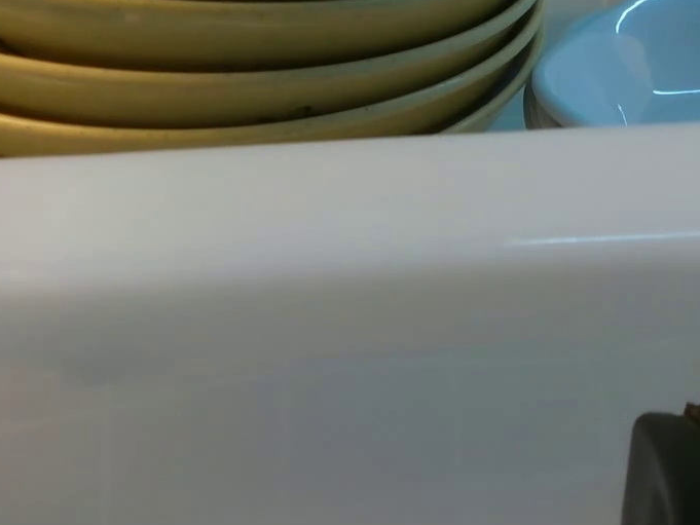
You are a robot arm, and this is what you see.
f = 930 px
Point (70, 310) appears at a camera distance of 14.2 cm.
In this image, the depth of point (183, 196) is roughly 14.5 cm.
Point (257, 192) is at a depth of 14.6 cm.
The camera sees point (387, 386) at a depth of 16.4 cm.
